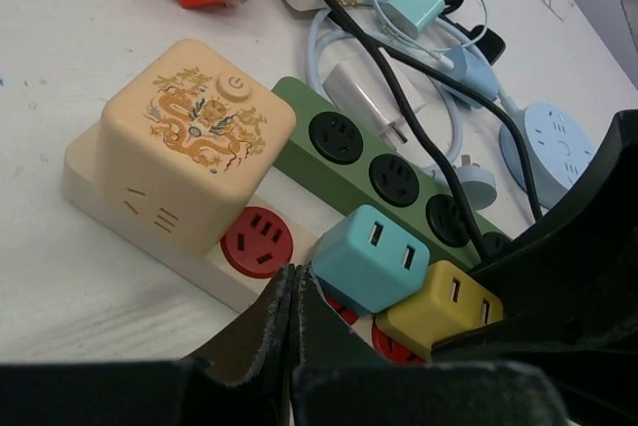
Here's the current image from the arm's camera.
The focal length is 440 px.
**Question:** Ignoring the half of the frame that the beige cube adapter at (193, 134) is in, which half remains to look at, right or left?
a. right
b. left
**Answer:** a

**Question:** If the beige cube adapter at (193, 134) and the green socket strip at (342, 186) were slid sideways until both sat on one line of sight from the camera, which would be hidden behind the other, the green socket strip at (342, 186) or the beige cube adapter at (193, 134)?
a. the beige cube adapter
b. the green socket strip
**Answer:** b

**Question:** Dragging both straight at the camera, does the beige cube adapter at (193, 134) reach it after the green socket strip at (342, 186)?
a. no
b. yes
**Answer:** a

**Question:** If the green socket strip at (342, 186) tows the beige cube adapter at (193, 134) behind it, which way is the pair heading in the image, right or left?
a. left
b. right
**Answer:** b

